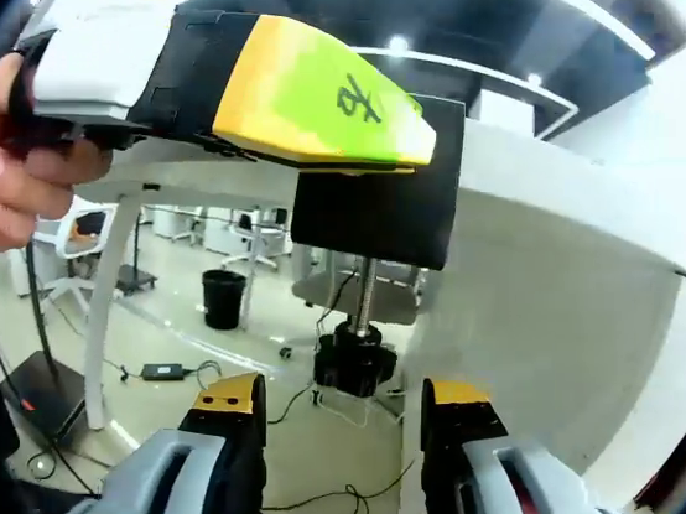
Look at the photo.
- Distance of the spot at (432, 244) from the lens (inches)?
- roughly 2.9 inches
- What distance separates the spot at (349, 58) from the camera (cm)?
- roughly 4.3 centimeters
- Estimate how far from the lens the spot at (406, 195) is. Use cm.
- roughly 7.3 centimeters
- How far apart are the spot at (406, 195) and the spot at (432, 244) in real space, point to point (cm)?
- roughly 1.6 centimeters
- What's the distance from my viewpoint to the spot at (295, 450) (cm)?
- roughly 64.8 centimeters
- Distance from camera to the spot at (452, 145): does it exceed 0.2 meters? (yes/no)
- no
